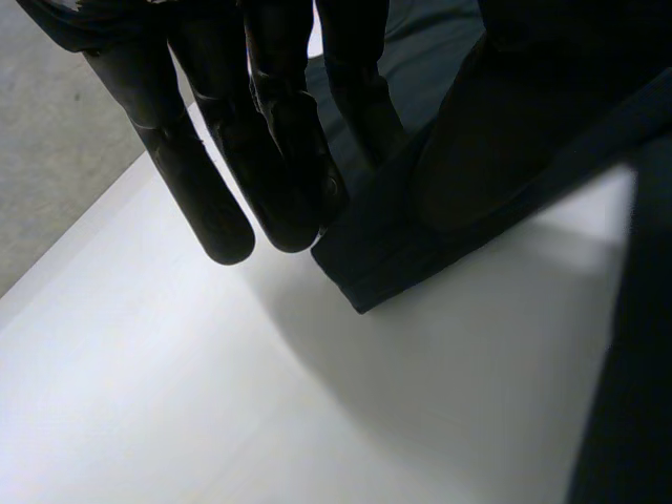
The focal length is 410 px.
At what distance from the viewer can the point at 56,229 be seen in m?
0.550

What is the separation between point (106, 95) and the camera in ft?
1.740

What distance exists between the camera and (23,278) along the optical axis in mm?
527

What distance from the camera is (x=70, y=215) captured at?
553mm

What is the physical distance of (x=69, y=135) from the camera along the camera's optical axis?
52.5 centimetres

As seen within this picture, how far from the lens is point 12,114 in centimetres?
49.0

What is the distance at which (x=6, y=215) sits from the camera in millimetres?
520

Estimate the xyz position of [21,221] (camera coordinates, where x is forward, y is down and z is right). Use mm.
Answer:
(529, -45, -409)

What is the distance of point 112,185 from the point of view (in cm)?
54.4

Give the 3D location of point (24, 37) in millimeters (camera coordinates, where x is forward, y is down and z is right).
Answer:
(473, -252, -361)

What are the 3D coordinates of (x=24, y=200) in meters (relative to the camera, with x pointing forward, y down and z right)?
(0.524, -0.071, -0.401)

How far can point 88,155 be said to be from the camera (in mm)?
543
